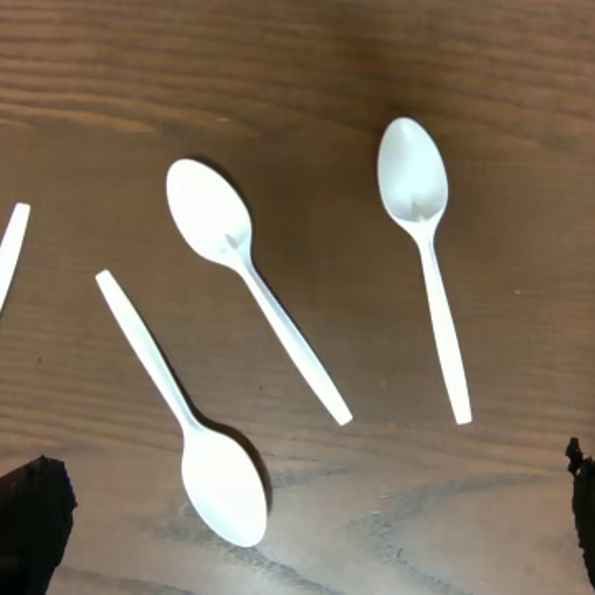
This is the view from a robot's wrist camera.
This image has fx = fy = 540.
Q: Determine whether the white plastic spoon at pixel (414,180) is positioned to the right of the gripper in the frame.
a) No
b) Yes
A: b) Yes
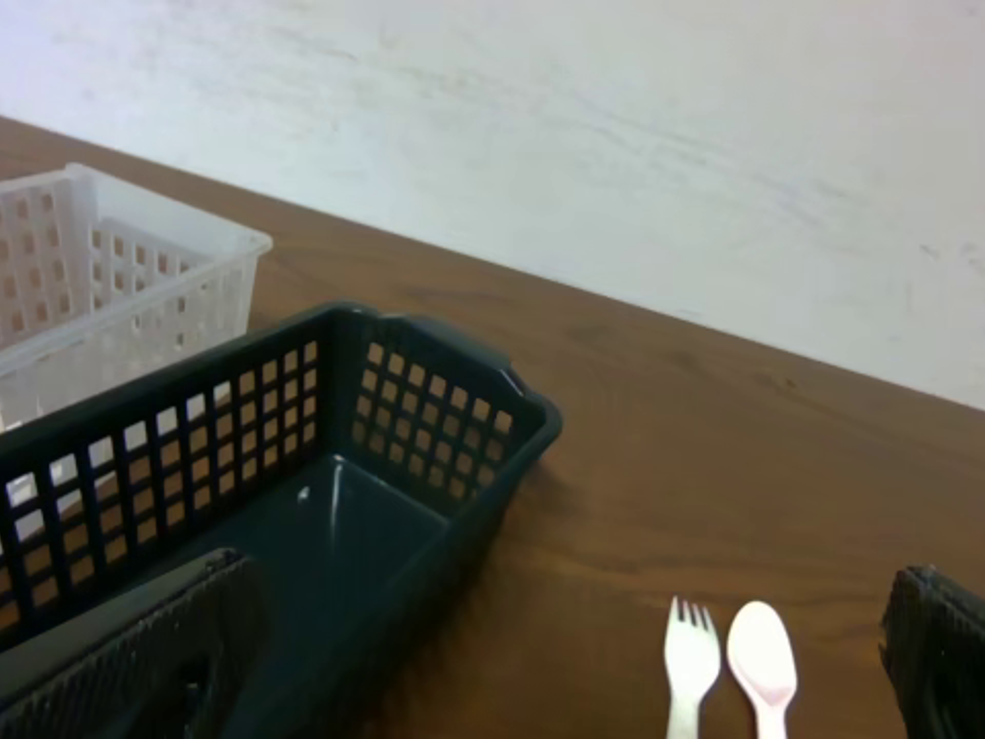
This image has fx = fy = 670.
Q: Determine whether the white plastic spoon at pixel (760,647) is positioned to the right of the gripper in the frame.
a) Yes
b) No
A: a) Yes
